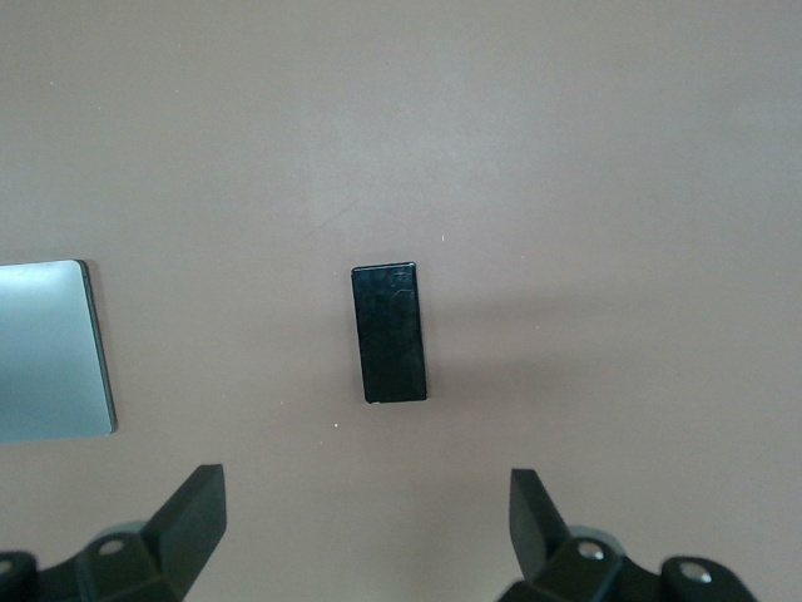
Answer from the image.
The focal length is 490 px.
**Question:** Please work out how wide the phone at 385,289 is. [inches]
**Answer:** About 2.8 in.

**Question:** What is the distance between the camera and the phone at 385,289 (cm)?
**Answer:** Maybe 54.0 cm.

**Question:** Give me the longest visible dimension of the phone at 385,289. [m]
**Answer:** Best guess, 0.158 m.

